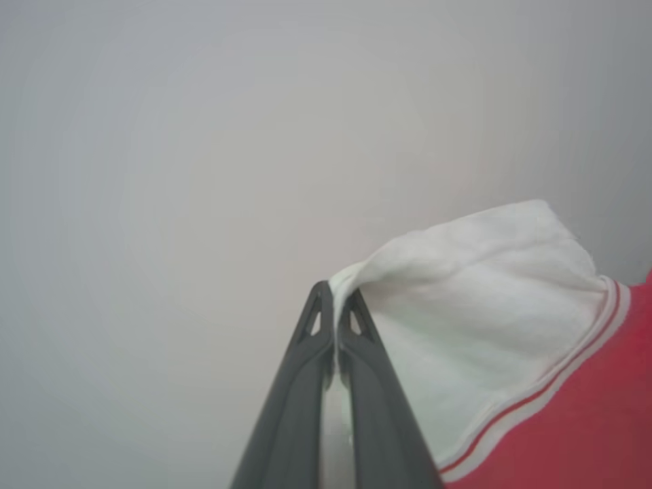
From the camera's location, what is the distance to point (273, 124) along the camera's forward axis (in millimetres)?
268

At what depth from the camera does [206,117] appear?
25.8 cm

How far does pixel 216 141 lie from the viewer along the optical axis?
0.261 m

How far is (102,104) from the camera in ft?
0.799
